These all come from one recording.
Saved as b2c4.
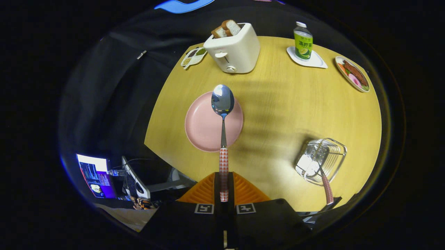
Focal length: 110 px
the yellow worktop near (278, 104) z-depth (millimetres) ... 293
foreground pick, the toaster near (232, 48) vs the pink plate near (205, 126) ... toaster
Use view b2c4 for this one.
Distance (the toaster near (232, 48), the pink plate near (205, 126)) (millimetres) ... 289
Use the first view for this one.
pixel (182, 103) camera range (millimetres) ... 449
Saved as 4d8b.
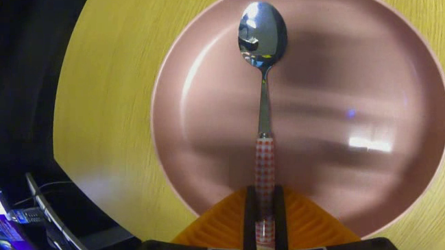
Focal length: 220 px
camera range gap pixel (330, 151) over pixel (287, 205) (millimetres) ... 25
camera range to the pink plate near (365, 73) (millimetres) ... 126
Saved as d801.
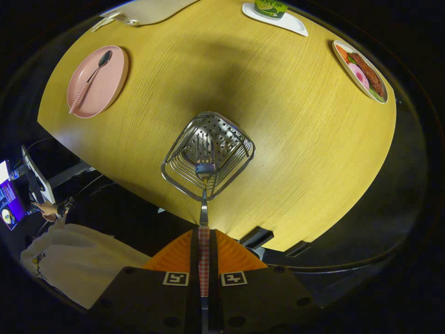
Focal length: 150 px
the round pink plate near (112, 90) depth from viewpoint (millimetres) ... 203
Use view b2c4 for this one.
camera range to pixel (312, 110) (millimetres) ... 247
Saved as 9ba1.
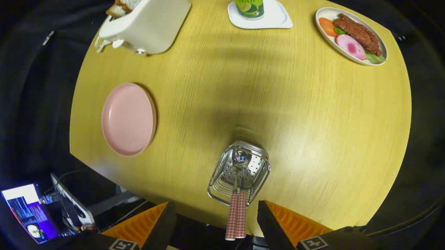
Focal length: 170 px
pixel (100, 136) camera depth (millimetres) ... 443
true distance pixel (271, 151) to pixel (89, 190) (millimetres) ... 1449
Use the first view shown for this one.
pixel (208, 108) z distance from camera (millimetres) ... 382
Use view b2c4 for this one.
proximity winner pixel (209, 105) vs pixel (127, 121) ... pixel (209, 105)
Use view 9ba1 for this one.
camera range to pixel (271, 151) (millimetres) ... 314
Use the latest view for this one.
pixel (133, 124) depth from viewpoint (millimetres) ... 396
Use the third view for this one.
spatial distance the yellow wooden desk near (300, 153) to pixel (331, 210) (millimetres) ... 214
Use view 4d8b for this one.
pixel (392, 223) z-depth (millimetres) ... 102
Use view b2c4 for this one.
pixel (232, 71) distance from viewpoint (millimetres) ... 338
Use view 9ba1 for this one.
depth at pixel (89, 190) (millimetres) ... 941
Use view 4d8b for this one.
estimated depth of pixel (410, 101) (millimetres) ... 110
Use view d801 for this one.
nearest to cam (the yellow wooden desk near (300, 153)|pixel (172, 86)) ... pixel (172, 86)
